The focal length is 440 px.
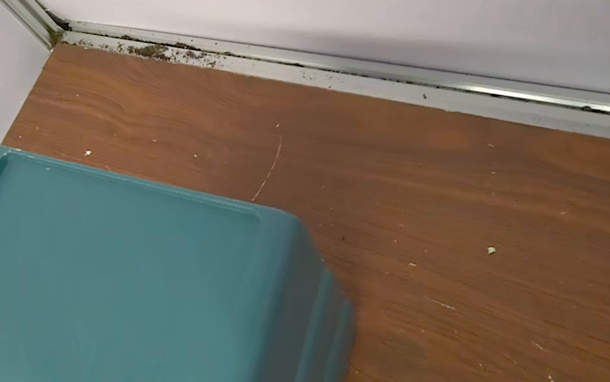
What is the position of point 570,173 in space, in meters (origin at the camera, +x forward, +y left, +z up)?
(0.406, -0.197, 0.012)

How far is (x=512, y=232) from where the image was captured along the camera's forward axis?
0.394 m

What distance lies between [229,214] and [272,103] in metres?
0.323

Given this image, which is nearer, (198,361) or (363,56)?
(198,361)

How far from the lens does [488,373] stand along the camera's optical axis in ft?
1.160

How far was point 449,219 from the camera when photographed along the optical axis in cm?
40.8

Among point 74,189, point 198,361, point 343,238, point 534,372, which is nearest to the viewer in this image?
point 198,361

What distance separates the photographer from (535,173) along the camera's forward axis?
16.17 inches

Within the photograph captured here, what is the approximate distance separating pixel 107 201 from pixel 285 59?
1.000 feet

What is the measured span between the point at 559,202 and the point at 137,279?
338mm

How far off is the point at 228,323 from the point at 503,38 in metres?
0.294

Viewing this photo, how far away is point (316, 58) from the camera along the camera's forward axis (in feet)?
1.475

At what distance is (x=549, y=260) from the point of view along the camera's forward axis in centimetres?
38.0

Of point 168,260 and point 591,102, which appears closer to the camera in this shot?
point 168,260

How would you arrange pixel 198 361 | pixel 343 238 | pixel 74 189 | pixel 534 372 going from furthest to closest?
1. pixel 343 238
2. pixel 534 372
3. pixel 74 189
4. pixel 198 361

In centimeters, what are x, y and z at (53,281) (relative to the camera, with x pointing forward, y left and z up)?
(19.0, 12.0, -4.1)

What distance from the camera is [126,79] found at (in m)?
0.557

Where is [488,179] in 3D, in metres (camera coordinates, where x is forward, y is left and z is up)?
(0.418, -0.145, 0.009)

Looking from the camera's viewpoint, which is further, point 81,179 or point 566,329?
point 566,329

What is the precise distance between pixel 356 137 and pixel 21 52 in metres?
0.512

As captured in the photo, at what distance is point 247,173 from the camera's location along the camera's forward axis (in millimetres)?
468

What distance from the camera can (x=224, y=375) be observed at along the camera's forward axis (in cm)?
16.2

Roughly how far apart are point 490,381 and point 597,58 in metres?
0.217
